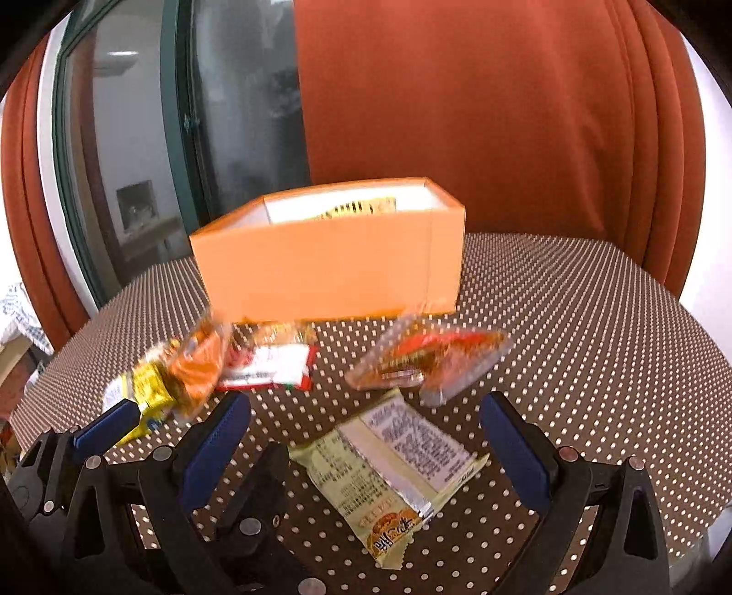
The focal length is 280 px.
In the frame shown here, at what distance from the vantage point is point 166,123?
504 mm

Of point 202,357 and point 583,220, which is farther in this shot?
point 583,220

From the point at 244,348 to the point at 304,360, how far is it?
71 mm

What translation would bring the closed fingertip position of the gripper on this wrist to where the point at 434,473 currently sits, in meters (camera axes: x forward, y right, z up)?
(0.004, 0.037, -0.052)

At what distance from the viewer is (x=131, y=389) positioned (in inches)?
7.63

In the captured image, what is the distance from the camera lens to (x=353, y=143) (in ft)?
1.456

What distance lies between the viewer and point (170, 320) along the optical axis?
0.355 metres

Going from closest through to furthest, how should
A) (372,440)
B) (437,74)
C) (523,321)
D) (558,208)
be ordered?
(372,440) → (523,321) → (437,74) → (558,208)

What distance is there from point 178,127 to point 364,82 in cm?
54.3

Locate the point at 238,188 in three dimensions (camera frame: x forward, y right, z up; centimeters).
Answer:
(70.2, -37.0, 35.8)

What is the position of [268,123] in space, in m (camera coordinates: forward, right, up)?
(0.588, -0.256, 0.496)

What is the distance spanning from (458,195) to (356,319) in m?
0.343

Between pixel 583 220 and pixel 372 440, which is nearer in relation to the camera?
pixel 372 440

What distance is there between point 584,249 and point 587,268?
11.2cm

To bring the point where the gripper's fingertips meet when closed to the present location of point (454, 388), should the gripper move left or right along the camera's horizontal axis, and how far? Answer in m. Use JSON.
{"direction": "right", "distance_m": 0.059}

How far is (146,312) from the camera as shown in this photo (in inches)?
15.31

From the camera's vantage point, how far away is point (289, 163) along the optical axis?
65.4cm

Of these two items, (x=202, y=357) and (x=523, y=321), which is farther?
(x=523, y=321)

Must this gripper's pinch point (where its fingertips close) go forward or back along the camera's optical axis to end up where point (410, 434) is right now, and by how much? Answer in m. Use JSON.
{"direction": "forward", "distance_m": 0.024}

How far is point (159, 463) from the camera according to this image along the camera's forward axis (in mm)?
57

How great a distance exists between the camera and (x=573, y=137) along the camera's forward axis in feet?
1.178

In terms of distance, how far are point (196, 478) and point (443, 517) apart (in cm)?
13.9

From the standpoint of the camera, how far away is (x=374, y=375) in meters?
0.231

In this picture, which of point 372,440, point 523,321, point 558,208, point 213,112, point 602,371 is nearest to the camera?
point 372,440

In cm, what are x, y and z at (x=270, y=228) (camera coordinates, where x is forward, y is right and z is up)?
(25.2, -9.1, 8.0)

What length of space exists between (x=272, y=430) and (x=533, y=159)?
1.938ft

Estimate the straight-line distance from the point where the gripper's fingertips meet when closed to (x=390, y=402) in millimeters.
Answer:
57
